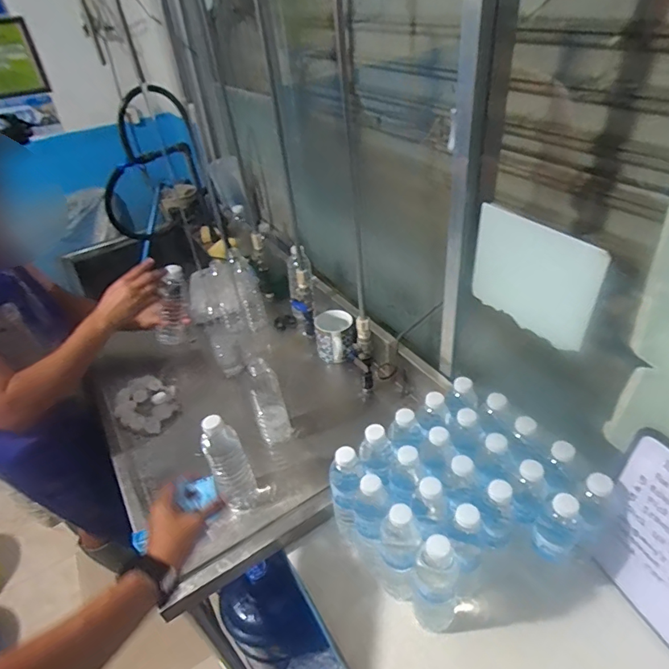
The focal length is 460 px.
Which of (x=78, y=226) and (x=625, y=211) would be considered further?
(x=78, y=226)

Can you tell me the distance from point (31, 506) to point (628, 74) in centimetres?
145.5

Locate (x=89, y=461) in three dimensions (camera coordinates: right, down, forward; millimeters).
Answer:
(-643, 333, 1194)

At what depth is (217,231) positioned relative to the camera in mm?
1579

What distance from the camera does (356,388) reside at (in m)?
1.08

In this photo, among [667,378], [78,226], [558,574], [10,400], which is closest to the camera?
[667,378]

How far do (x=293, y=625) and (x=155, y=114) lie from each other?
1751mm

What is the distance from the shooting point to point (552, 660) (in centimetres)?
63.4

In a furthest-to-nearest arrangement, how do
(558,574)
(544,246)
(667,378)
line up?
(558,574) > (544,246) > (667,378)

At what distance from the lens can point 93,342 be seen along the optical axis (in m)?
0.89

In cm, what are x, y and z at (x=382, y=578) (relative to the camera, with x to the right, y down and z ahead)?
(7.7, 38.9, 72.8)

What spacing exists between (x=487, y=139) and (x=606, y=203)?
0.28 metres

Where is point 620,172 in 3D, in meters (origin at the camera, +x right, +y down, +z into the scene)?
(0.467, -0.264, 0.744)

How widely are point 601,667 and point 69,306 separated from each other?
1.16 meters

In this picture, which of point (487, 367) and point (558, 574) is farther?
point (487, 367)

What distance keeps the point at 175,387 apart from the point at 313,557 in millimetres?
509

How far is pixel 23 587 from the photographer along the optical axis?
5.000 ft

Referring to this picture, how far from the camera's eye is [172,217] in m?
1.66

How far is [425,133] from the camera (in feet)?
3.39

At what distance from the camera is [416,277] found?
1039mm

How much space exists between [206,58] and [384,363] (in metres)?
1.40

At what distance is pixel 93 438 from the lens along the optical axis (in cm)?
118.6

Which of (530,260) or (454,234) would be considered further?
(454,234)
